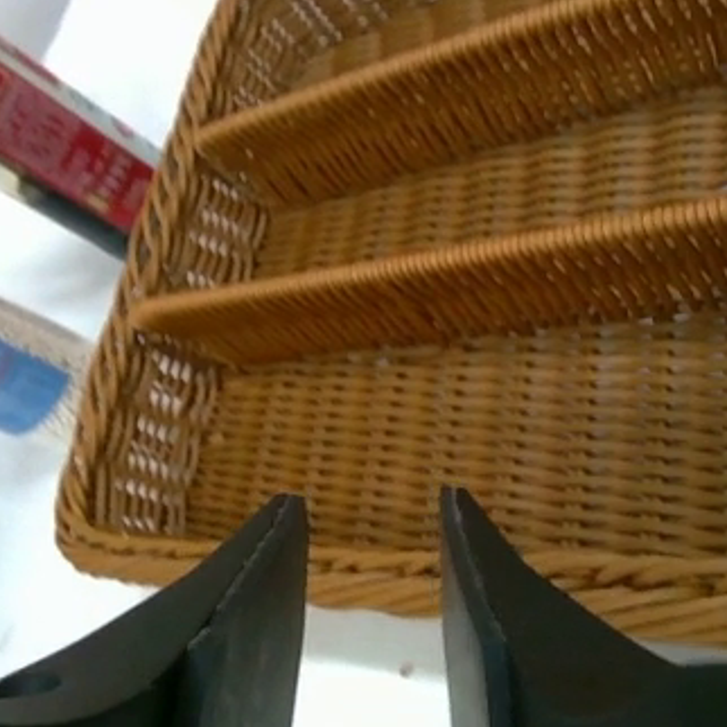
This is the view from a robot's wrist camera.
How big is the gap between the gripper tips and the wicker tray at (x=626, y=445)? A rough figure will do.
5 in
